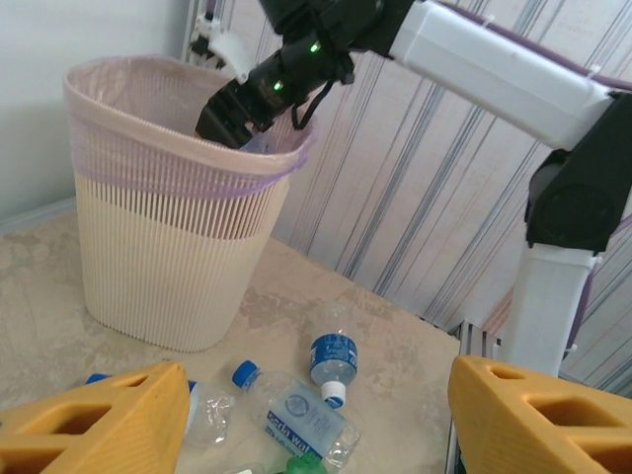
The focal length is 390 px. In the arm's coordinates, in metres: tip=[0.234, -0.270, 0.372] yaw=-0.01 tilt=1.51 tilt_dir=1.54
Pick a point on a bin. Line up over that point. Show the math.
Bin: at (168, 217)
Spot straight below the gripper: below the picture
Offset right in the picture ≈ -0.110 m
Offset up in the picture ≈ 0.277 m
Picture right, in the arm's axes = (cos(yaw), sin(yaw)) = (cos(-0.01), sin(-0.01)) = (1.000, -0.010)
Picture up, in the arm's axes = (-sin(yaw), cos(yaw)) = (0.010, 1.000)
Move = offset right × picture right + offset up × picture up = -0.110 × (1.000, -0.010) + 0.277 × (0.010, 1.000) = (-0.107, 0.278) m
Target = tip + move = (0.234, -0.270) + (-0.107, 0.278) = (0.127, 0.008) m
Distance to move = √((-0.107)² + 0.278²) = 0.298 m
Lined up before the move (within 0.02 m)? 0.298 ≥ 0.02, so no
